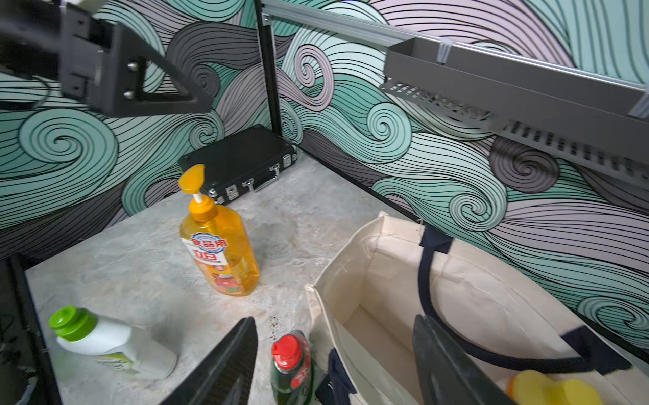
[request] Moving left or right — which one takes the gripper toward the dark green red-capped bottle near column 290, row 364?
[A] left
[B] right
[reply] [A] left
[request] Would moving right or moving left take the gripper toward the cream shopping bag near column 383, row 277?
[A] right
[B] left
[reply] [A] right
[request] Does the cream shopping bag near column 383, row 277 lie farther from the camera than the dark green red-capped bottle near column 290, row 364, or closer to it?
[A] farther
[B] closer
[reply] [A] farther
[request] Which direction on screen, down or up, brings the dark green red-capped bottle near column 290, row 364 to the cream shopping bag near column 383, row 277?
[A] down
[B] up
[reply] [B] up
